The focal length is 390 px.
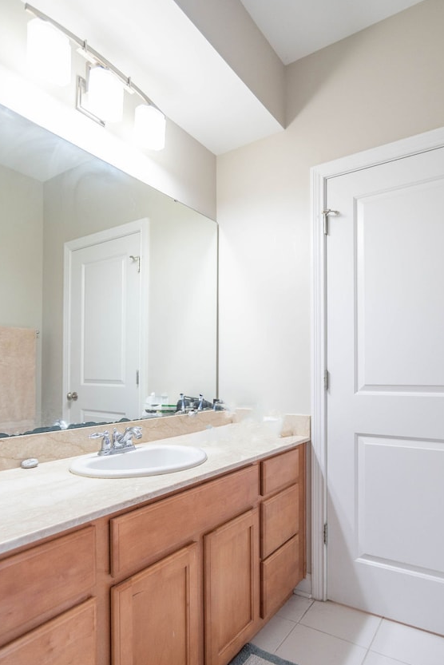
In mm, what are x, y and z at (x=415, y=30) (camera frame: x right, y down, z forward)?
(841, -1306, 1756)

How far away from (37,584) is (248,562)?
2.88 feet

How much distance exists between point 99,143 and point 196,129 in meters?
0.69

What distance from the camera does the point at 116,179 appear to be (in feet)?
5.53

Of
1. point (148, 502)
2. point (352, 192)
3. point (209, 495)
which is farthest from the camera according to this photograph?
point (352, 192)

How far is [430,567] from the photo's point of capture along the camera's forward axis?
1.57 meters

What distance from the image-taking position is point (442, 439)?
1.58 metres

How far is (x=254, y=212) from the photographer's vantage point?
2180 millimetres

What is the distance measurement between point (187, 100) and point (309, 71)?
678 mm

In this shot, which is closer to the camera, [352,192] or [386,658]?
[386,658]

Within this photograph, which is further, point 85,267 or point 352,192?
point 352,192

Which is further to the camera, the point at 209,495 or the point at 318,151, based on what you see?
the point at 318,151

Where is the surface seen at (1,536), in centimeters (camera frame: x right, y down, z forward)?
(-41, 38, 73)

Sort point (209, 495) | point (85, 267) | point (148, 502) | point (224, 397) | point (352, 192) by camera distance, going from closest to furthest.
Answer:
point (148, 502)
point (209, 495)
point (85, 267)
point (352, 192)
point (224, 397)

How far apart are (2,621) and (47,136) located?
142 centimetres

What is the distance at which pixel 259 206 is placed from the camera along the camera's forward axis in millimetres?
2161

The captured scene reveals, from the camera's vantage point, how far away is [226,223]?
229cm

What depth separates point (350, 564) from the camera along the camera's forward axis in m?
1.75

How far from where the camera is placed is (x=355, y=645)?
1488 millimetres

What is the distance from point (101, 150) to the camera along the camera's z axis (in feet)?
5.32

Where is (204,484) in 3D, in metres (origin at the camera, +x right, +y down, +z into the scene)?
(-0.06, 0.48, 1.23)

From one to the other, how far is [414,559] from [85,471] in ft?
4.61

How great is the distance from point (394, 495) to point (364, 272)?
3.28 feet
